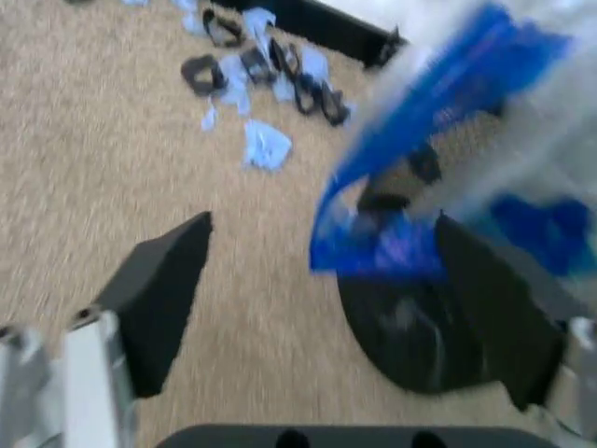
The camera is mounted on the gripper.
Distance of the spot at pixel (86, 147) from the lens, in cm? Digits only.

31.1

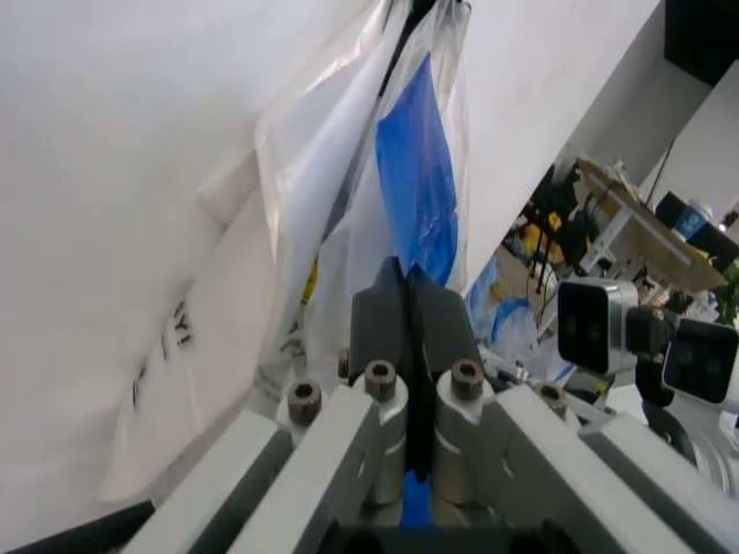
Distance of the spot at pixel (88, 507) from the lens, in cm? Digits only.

40.3

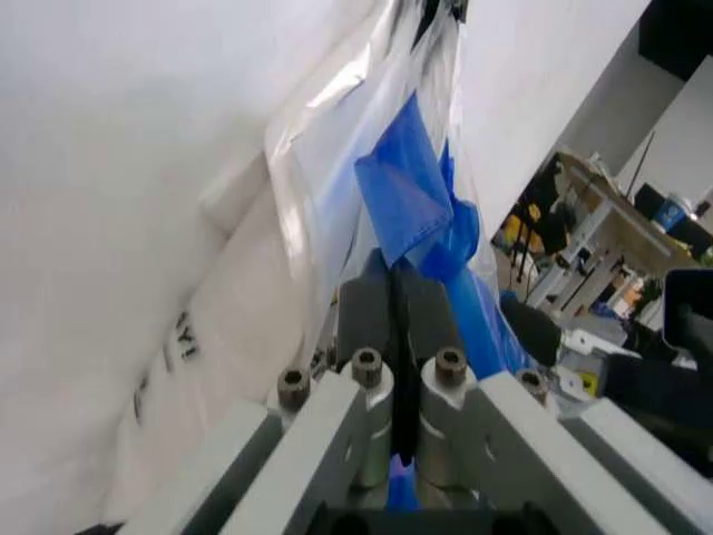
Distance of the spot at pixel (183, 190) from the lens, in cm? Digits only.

26.0

